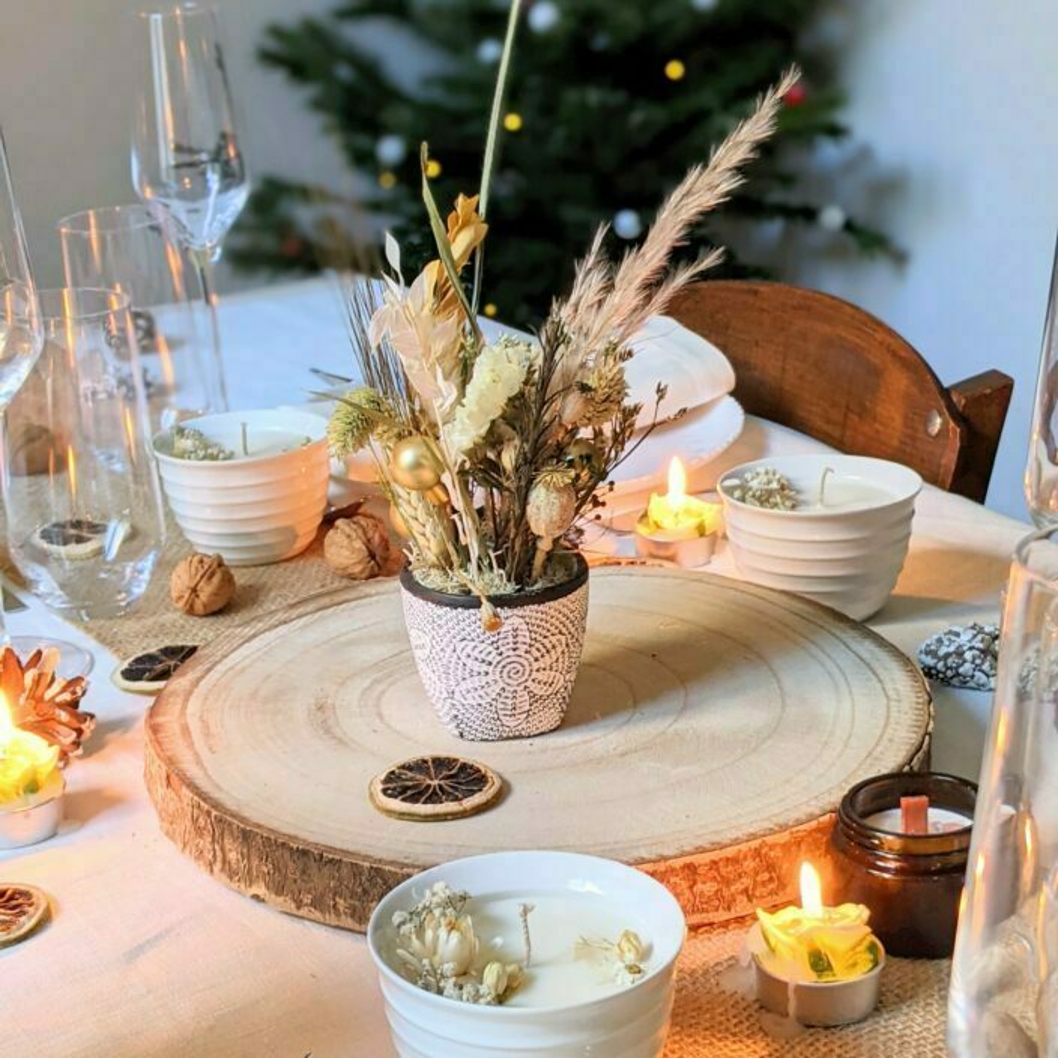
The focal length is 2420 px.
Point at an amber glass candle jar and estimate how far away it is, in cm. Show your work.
Location: (906, 860)
Edge pixels: (899, 773), (912, 958)
Size in pixels = sqrt((912 - 899)^2 + (958 - 773)^2) = 185 px
Physical size: about 6.0 cm
Distance = focal length * physical size / size in pixels = 2420 * 6.0 / 185 = 78.5 cm
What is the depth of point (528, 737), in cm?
90.5
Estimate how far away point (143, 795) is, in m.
0.907
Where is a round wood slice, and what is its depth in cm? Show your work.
Location: (615, 779)
Edge pixels: (146, 773), (928, 719)
Size in pixels = sqrt((928 - 146)^2 + (773 - 719)^2) = 784 px
Physical size: about 28.8 cm
Distance = focal length * physical size / size in pixels = 2420 * 28.8 / 784 = 88.9 cm
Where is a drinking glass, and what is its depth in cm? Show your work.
Location: (152, 304)
Edge pixels: (101, 211), (206, 412)
Size in pixels = sqrt((206 - 101)^2 + (412 - 211)^2) = 227 px
Physical size: about 12.0 cm
Distance = focal length * physical size / size in pixels = 2420 * 12.0 / 227 = 127.9 cm
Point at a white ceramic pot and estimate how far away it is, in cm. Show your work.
Location: (827, 532)
Edge pixels: (728, 535), (909, 526)
Size in pixels = sqrt((909 - 728)^2 + (535 - 526)^2) = 181 px
Physical size: about 7.7 cm
Distance = focal length * physical size / size in pixels = 2420 * 7.7 / 181 = 103.0 cm
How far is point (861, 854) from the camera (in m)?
0.791
